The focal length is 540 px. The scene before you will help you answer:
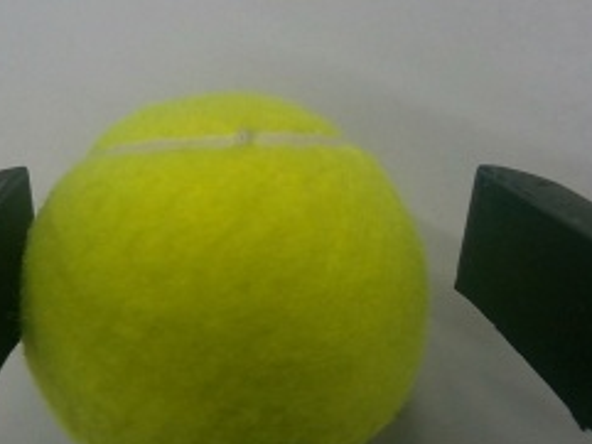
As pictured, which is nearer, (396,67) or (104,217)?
(104,217)

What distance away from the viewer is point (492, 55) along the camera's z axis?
5.46 inches

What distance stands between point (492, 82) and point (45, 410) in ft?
0.444

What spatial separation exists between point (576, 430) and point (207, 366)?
0.082 m

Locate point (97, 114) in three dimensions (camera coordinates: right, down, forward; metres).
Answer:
(-0.056, -0.031, 0.143)

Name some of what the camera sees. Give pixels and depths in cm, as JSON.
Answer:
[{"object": "tennis ball", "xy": [222, 302], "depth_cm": 6.7}]

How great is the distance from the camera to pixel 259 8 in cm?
14.8

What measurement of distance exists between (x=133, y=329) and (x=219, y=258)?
0.065 ft

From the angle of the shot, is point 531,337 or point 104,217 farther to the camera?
point 531,337

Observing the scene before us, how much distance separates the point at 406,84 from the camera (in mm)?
139

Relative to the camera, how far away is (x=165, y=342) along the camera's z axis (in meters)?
0.075

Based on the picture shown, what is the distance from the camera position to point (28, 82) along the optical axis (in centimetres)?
14.8

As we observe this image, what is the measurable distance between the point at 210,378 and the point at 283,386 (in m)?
0.011

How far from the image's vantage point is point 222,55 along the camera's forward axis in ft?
0.475

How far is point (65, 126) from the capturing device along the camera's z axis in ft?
0.470

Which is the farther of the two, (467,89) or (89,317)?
(467,89)

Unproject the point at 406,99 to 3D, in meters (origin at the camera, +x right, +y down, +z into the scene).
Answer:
(0.027, -0.031, 0.138)

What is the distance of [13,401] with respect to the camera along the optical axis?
12.5 centimetres
